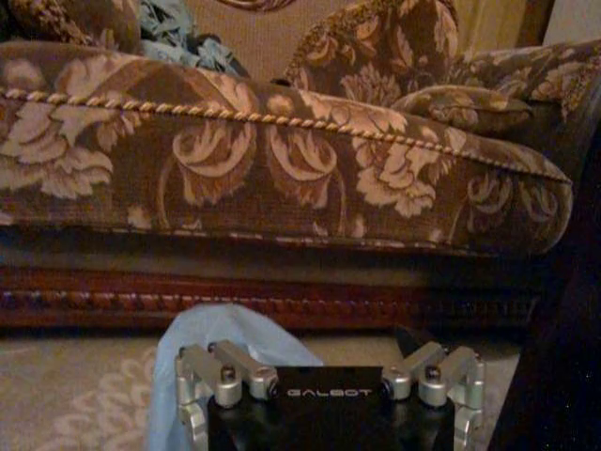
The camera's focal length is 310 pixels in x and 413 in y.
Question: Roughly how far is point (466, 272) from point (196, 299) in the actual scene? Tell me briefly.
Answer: Roughly 0.711 metres in a straight line.

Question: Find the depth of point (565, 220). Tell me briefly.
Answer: That's 0.788 metres.

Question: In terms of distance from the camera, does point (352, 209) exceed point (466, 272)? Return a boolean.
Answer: false

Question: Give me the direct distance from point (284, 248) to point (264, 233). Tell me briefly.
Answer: Looks like 0.125 metres.

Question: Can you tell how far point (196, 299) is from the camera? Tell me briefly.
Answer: Estimated at 0.642 metres.

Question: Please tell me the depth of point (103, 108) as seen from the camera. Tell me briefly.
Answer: 0.465 metres.

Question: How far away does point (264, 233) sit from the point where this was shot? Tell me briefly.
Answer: I'd estimate 0.561 metres.

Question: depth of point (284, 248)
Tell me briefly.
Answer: Maybe 0.680 metres.

